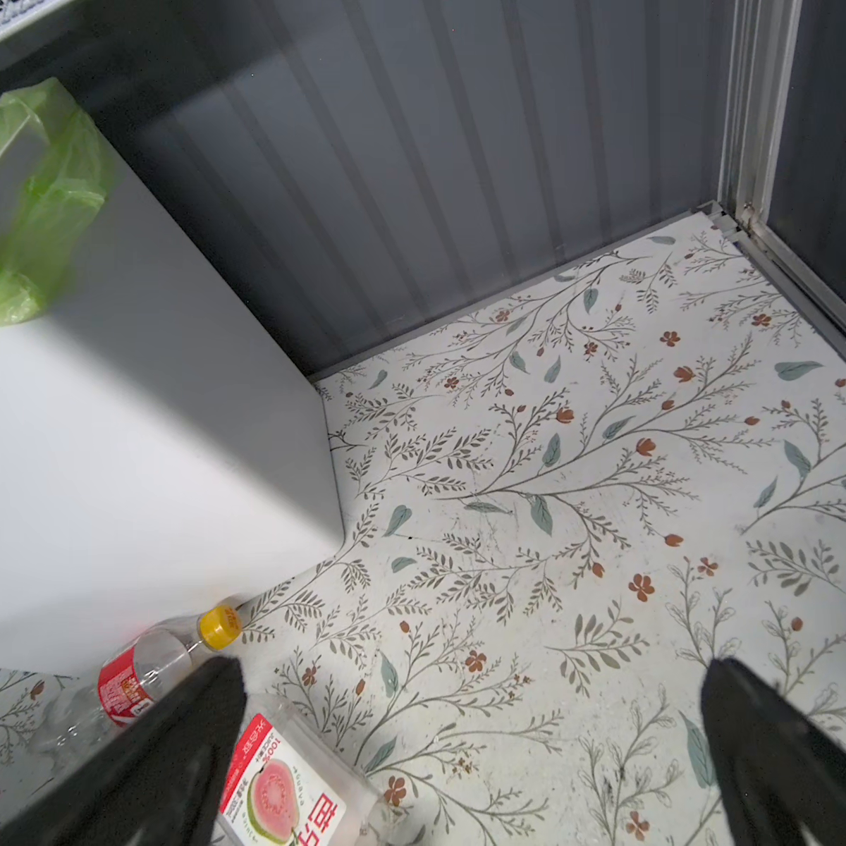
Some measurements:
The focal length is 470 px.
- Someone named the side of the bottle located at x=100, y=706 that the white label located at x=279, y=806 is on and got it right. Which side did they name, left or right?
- Right.
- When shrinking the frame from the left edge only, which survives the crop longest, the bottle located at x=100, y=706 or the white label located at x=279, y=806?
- The white label.
